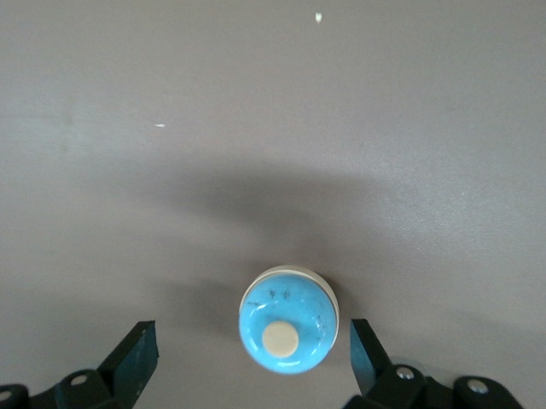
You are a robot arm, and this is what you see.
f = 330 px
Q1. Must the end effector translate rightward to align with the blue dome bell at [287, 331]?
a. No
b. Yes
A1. b.

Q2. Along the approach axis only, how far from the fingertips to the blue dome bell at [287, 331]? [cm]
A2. 1.4 cm

